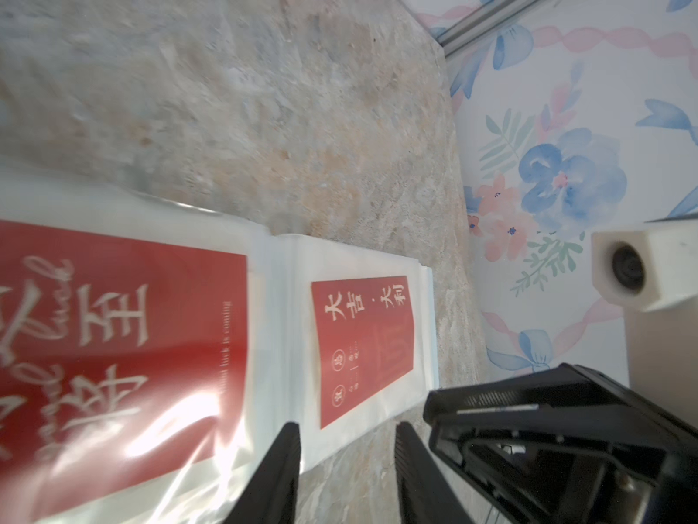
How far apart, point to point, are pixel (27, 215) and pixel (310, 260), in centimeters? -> 13 centimeters.
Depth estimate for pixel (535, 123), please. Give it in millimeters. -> 490 millimeters.
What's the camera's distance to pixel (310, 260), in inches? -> 8 inches.
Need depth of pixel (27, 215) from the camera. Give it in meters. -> 0.10 meters.
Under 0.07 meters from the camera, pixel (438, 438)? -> No.
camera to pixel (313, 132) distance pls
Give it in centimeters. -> 25 centimeters.
